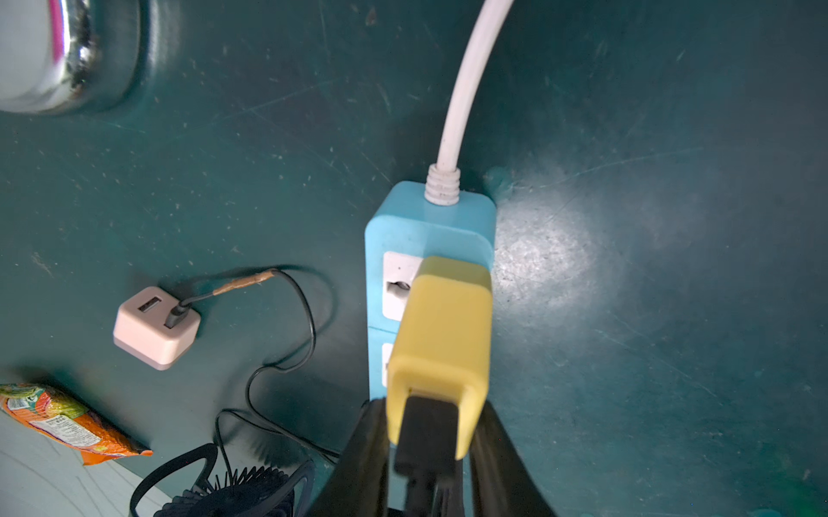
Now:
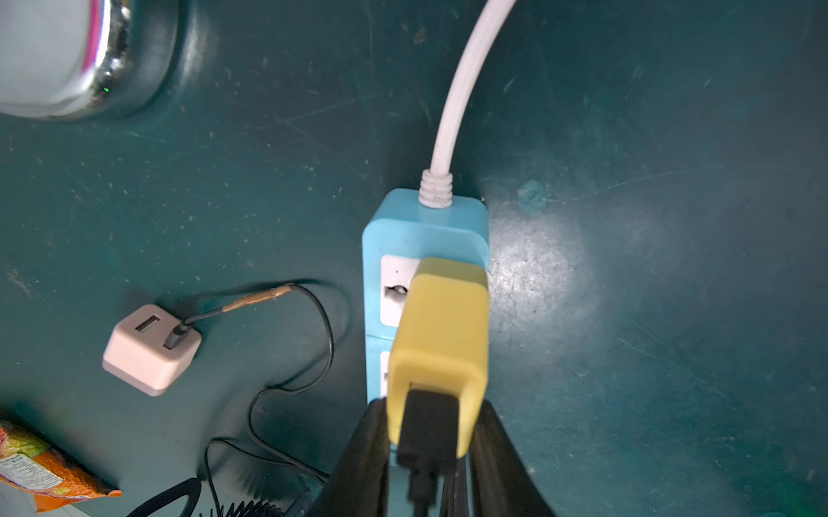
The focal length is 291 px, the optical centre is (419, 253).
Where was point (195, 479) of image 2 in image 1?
[211, 444]
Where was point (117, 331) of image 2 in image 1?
[121, 311]
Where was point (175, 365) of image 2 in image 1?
[175, 343]
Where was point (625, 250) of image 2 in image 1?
[599, 239]
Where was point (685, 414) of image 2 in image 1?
[669, 407]
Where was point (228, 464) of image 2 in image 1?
[239, 433]
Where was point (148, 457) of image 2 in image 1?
[170, 423]
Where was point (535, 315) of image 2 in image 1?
[509, 304]
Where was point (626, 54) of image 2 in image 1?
[589, 27]
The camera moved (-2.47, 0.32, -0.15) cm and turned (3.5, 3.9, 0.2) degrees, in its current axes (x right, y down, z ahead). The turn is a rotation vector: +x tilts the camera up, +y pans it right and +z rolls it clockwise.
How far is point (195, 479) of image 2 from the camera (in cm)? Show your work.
Match in image 1: (211, 444)
Lens distortion: small, but non-square pixels can throw off triangulation
Estimated depth ≈ 31.1 cm
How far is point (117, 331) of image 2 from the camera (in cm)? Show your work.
Match in image 1: (121, 311)
Lens distortion: small
With the camera's turn undone = (121, 311) rotated by (-3.5, -3.9, -0.2) degrees = (72, 336)
Parallax in x = 72 − 117 = -45 px
Pixels from centre = 72 − 419 = -347 px
Depth = (focal length × move right − pixels from centre × move ahead) / parallax = (291 × (-2.47) − (-347) × (-0.15)) / (-45) = (-718.77 − 52.05) / (-45) = -770.82 / (-45) = 17.1 cm
